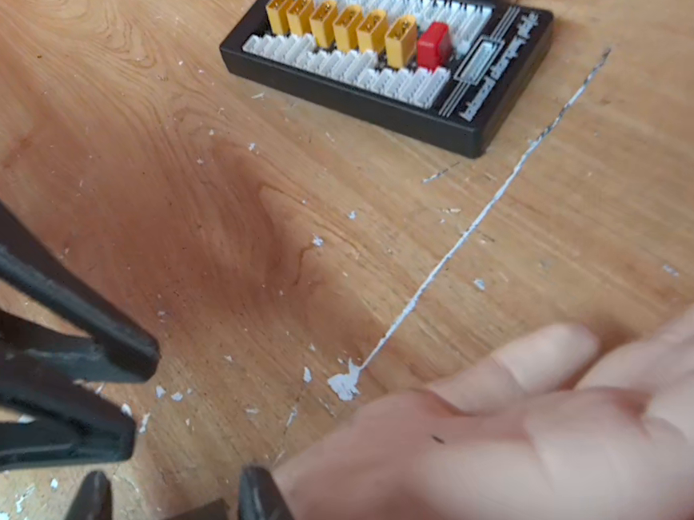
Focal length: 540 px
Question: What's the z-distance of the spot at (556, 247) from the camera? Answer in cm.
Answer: 23.0cm

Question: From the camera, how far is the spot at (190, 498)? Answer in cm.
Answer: 20.2cm

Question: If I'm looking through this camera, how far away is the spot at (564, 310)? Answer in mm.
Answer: 219mm

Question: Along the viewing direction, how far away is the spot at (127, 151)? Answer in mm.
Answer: 286mm

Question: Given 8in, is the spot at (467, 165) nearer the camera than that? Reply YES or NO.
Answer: NO

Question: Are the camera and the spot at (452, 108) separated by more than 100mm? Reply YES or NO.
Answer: YES

